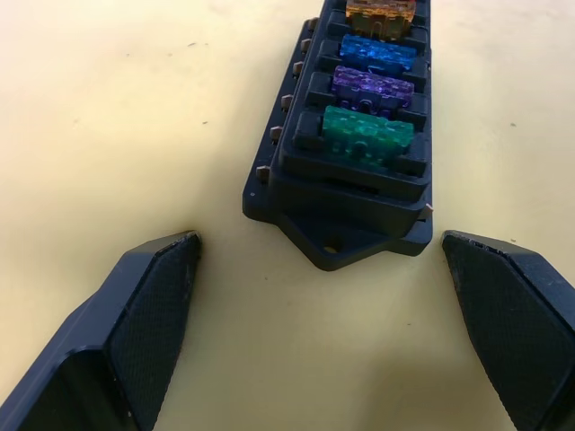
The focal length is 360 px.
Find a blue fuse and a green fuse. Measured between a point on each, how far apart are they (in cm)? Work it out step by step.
Blue fuse: at (364, 54), depth: about 10.6 cm
Green fuse: at (364, 138), depth: about 8.4 cm
Gap in the image plane: about 3.1 cm
Depth gap = 10.6 - 8.4 = 2.2 cm
Straight-line distance = sqrt(gap in the image plane^2 + depth gap^2) = sqrt(3.1^2 + 2.2^2) = 3.8 cm
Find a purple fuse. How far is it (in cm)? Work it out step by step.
Position in the image: (370, 93)
Opposite edges: (332, 84), (410, 103)
Size in pixels = sqrt((410 - 332)^2 + (103 - 84)^2) = 80 px
True size: about 2.2 cm
Depth = focal length * true size / size in pixels = 360 * 2.2 / 80 = 9.9 cm
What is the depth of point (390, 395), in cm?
8.2
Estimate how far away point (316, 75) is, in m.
0.103
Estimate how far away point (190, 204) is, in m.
0.108
